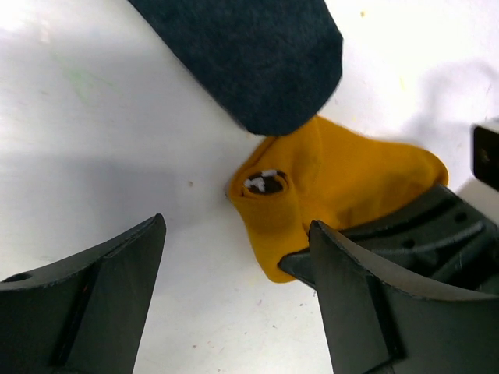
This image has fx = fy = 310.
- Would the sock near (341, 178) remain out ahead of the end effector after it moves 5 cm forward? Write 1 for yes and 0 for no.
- 1
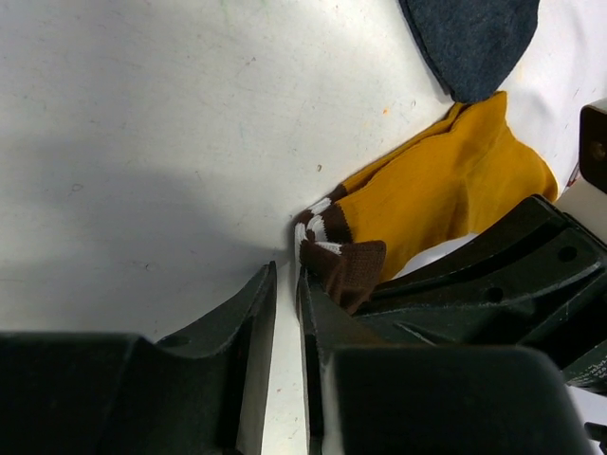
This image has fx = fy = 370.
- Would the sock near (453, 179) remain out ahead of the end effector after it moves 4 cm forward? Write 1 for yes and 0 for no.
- 1
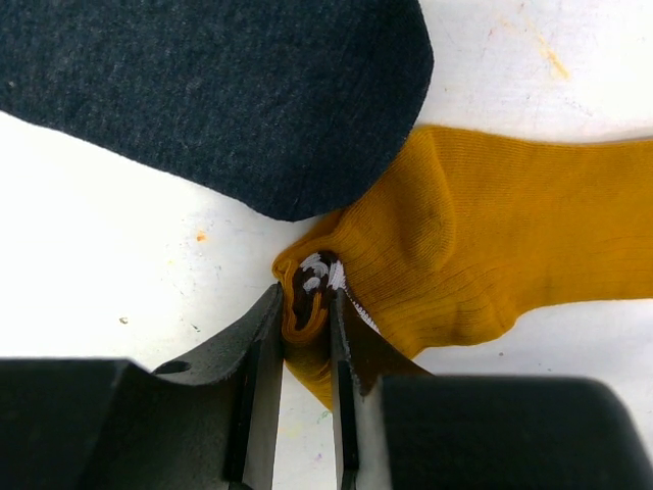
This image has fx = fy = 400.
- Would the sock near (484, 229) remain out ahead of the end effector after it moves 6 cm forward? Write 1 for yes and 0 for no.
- 0
